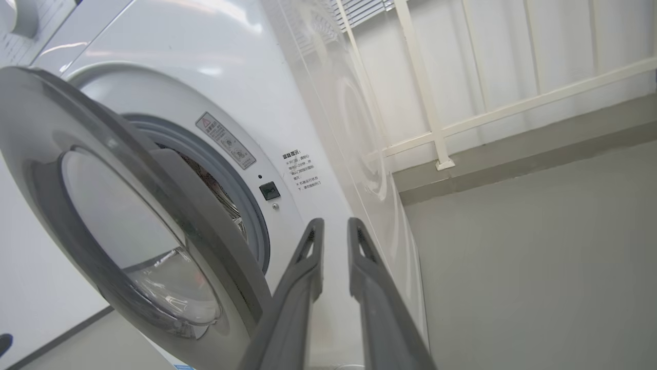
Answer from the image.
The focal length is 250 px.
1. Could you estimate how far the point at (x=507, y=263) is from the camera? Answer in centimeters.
65.8 centimeters
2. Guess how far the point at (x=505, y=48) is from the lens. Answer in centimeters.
99.6 centimeters
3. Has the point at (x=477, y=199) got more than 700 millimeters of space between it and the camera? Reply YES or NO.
YES
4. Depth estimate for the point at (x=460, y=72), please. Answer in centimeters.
108.2 centimeters
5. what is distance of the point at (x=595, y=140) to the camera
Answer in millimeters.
866 millimeters
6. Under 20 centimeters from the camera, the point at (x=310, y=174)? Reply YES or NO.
NO
